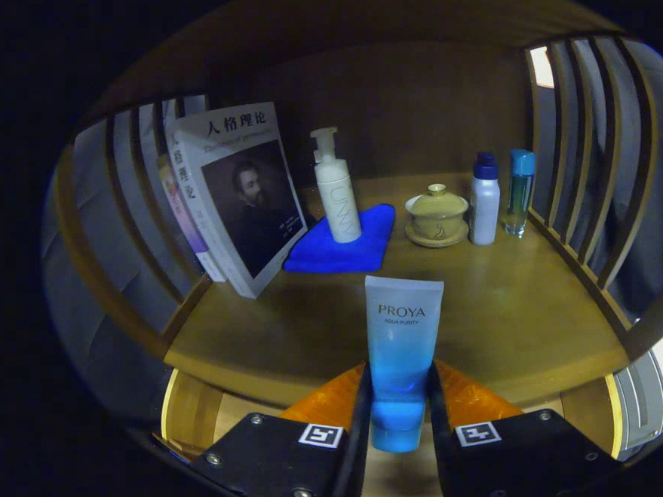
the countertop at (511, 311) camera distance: 178 mm.
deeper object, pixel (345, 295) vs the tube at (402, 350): Pixel (345, 295).
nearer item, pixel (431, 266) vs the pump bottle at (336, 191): Pixel (431, 266).
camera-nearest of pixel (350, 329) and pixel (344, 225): Pixel (350, 329).
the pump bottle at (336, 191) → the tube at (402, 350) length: 250 mm.
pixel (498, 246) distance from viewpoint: 262 mm.
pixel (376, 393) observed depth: 106 mm.
